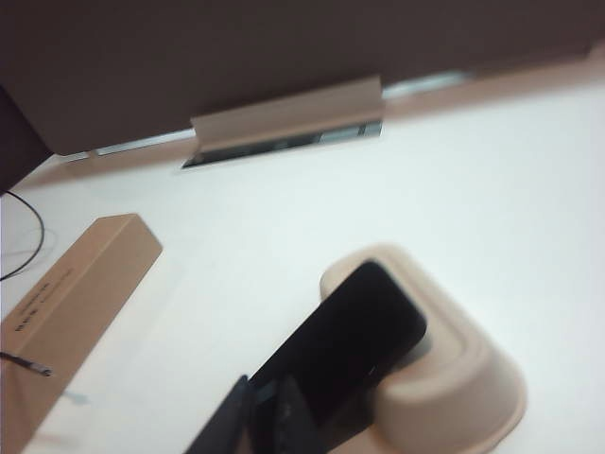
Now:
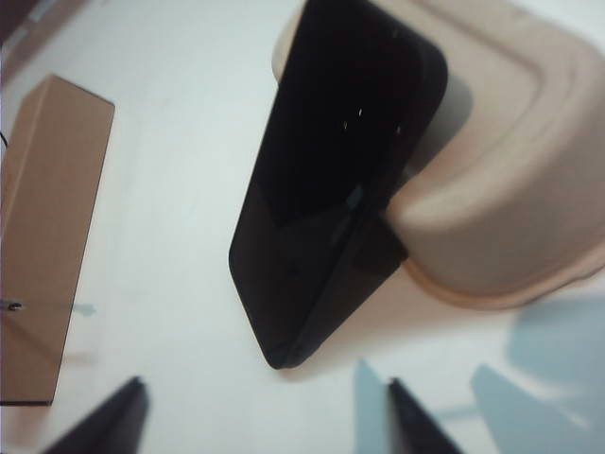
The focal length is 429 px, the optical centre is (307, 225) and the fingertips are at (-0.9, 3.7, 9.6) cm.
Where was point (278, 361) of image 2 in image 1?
out of view
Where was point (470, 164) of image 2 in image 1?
[428, 373]
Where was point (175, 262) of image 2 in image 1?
[183, 382]
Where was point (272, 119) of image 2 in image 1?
[311, 319]
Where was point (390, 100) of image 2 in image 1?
[395, 329]
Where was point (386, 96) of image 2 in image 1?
[393, 326]
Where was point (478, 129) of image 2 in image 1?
[435, 357]
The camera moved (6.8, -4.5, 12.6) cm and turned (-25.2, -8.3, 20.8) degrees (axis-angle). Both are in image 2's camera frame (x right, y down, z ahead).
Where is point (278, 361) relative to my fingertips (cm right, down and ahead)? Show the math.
Same point in image 1: out of view, so can't triangulate
Depth by eye ≈ 20.2 cm
Right of the camera = (x - centre x) × depth / focal length = (278 - 307) × 20.2 / 429 = -1.4 cm
Down from the camera = (y - centre y) × depth / focal length = (361 - 225) × 20.2 / 429 = 6.4 cm
Offset = (right, down, depth) - fingertips = (-1.4, 6.4, 20.2) - (-0.9, 3.7, 9.6) = (-0.5, 2.7, 10.6) cm
Would the fingertips close on that exact spot? no
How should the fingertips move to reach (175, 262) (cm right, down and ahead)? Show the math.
Same point in image 1: (183, 382)
Lens distortion: small
Without the rotation = (183, 382) rotated by (25.2, 8.3, -20.8) degrees = (279, 209)
Parallax in x = 279 - 175 = 104 px
Pixels from centre = 279 - 307 = -28 px
Depth = (focal length × move right - pixels from centre × move ahead) / parallax = (429 × 6.8 - (-28) × 12.6) / 104 = (2917.2 - (-352.8)) / 104 = 3270 / 104 = 31.4 cm
Right of the camera = (x - centre x) × depth / focal length = (175 - 307) × 31.4 / 429 = -9.7 cm
Down from the camera = (y - centre y) × depth / focal length = (262 - 225) × 31.4 / 429 = 2.7 cm
Offset = (right, down, depth) - fingertips = (-9.7, 2.7, 31.4) - (-0.9, 3.7, 9.6) = (-8.8, -1.0, 21.8) cm
Would the fingertips close on that exact spot? no
